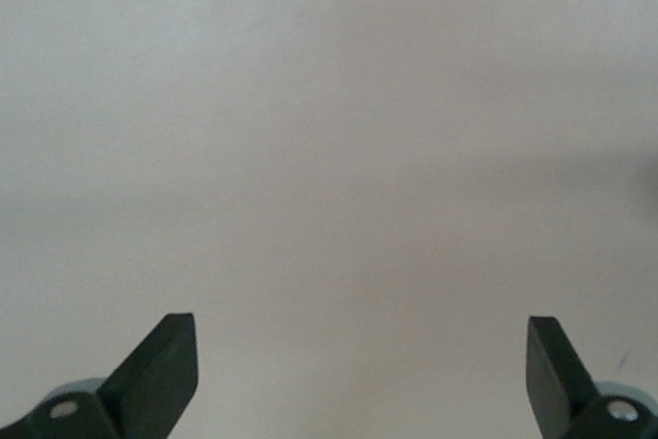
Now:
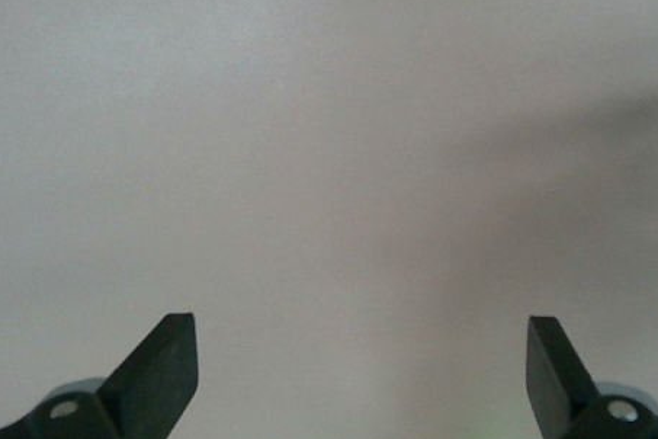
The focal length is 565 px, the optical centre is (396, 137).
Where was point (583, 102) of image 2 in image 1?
[519, 207]
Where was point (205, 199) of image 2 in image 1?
[88, 246]
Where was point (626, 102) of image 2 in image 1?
[565, 215]
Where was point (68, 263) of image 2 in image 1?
out of view
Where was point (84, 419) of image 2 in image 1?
on the gripper
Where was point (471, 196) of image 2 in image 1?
[382, 288]
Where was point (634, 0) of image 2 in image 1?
[589, 108]
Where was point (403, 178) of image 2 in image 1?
[311, 257]
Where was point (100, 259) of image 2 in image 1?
out of view
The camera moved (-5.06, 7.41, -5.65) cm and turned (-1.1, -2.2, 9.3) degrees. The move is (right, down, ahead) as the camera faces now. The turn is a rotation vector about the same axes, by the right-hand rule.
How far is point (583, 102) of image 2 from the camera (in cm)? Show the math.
In image 1: (519, 207)
Lens distortion: small
Corrected for the turn = (519, 207) rotated by (1.1, 2.2, -9.3) degrees = (551, 174)
Shift in y = 174 − 102 = 72 px
Pixels from centre = 174 − 137 = 37 px
Depth = (focal length × move down − pixels from centre × move ahead) ÷ shift = (565 × 7.41 − 37 × (-5.65)) ÷ 72 = (4186.65 − (-209.05)) ÷ 72 = 4395.7 ÷ 72 = 61.1 cm
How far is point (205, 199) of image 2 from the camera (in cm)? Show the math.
In image 1: (88, 246)
Lens distortion: small
Corrected for the turn = (88, 246) rotated by (1.1, 2.2, -9.3) degrees = (137, 278)
Shift in y = 278 − 199 = 79 px
Pixels from centre = 278 − 137 = 141 px
Depth = (focal length × move down − pixels from centre × move ahead) ÷ shift = (565 × 7.41 − 141 × (-5.65)) ÷ 79 = (4186.65 − (-796.65)) ÷ 79 = 4983.3 ÷ 79 = 63.1 cm
